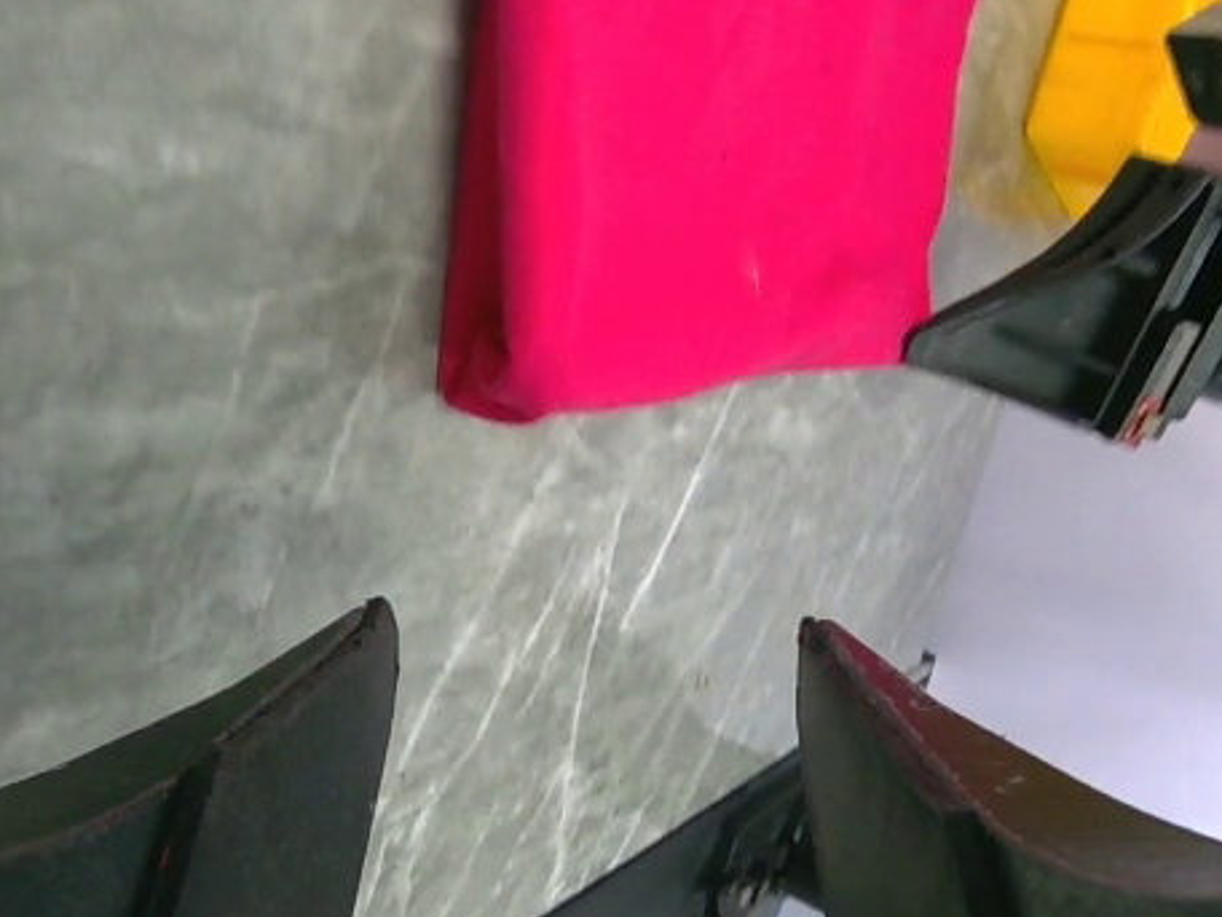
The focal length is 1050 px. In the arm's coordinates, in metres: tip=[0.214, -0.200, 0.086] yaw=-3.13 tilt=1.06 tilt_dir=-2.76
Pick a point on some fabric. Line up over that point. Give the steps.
Fabric: pixel (722, 46)
Where the gripper would land: (231, 489)
Gap right in the picture ≈ 0.138 m
Gap up in the picture ≈ 0.057 m
Picture right, in the arm's axes = (cos(yaw), sin(yaw)) = (cos(-3.13), sin(-3.13)) = (-1.000, -0.012)
Picture up, in the arm's axes = (-sin(yaw), cos(yaw)) = (0.012, -1.000)
Move = gap right · picture right + gap up · picture up = 0.138 · (-1.000, -0.012) + 0.057 · (0.012, -1.000) = (-0.137, -0.059) m
Goal = tip + move = (0.214, -0.200) + (-0.137, -0.059) = (0.077, -0.259) m
Distance to move = √((-0.137)² + (-0.059)²) = 0.149 m
Lined up already (within 0.02 m)? 0.149 ≥ 0.02, so no
